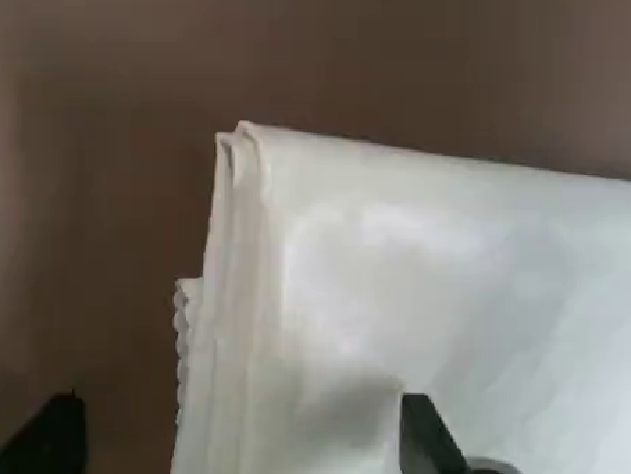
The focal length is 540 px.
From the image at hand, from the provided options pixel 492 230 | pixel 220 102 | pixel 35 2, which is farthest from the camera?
pixel 492 230

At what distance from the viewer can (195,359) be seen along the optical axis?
5.48 inches

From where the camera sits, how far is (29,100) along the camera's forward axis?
0.126 metres

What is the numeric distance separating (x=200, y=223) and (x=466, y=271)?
8.1cm

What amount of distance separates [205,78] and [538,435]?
16.0cm

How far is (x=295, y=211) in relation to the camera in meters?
0.142

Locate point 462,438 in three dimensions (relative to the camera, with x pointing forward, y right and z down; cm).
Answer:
(17.7, 4.7, 6.5)

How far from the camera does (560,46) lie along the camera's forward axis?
8.04 inches

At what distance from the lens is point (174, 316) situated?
0.149 metres

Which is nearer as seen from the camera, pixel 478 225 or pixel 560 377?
pixel 478 225

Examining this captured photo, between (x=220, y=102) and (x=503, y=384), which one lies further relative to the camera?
(x=503, y=384)

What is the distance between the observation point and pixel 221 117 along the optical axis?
0.149 meters

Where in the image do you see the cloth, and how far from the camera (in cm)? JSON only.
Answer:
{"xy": [466, 330], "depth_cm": 17.2}

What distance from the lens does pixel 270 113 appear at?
0.155m

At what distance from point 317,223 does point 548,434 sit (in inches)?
4.58

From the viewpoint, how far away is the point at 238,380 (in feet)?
0.455

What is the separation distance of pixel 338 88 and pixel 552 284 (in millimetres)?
95

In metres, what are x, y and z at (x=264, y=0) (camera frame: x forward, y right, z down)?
(0.151, -0.015, -0.067)
